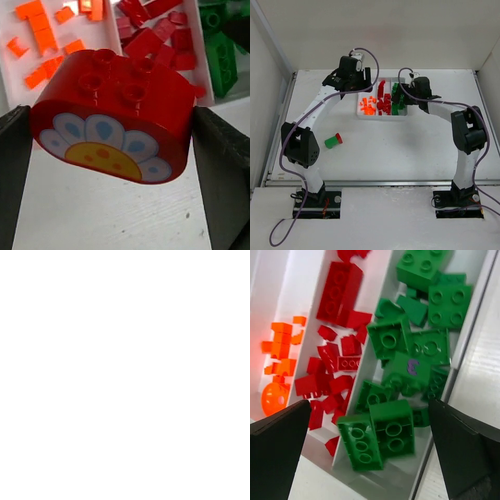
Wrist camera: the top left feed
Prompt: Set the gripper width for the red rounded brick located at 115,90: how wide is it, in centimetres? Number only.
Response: 5.7

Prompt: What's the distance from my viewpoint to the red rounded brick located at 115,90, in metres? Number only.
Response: 0.129

